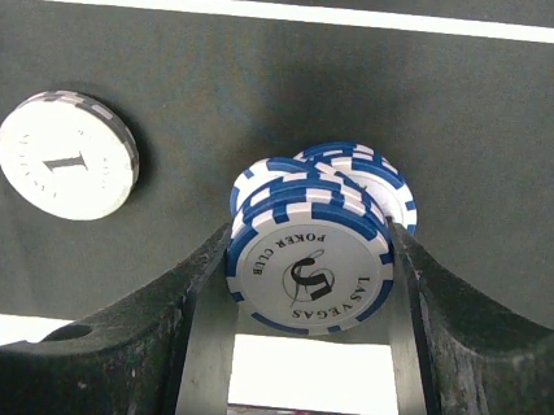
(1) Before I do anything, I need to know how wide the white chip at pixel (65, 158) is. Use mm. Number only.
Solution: 39
